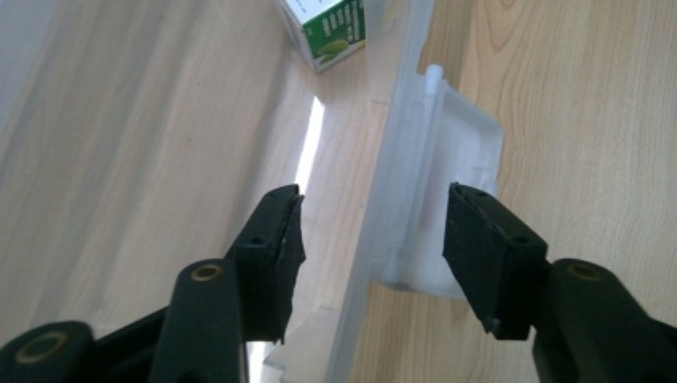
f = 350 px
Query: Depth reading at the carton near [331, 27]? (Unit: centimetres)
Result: 17.5 cm.
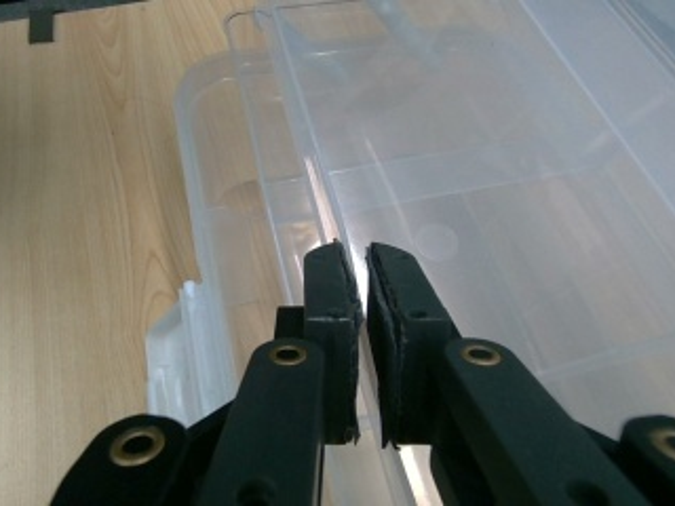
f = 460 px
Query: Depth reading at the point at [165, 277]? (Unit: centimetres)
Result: 28.5 cm.
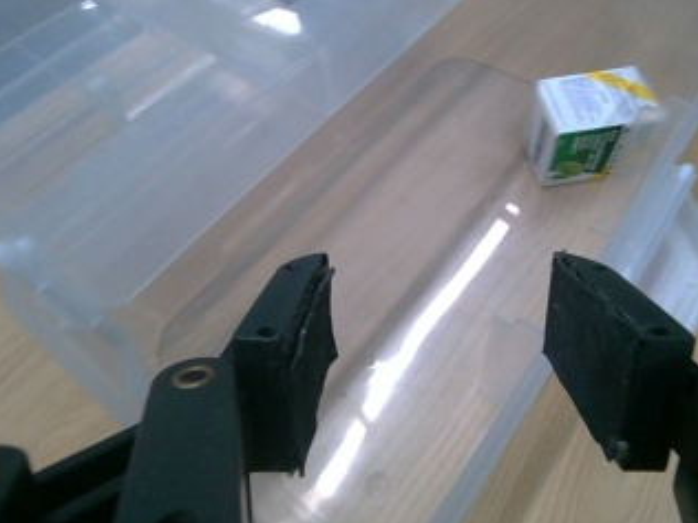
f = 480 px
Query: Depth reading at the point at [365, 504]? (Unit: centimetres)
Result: 21.8 cm.
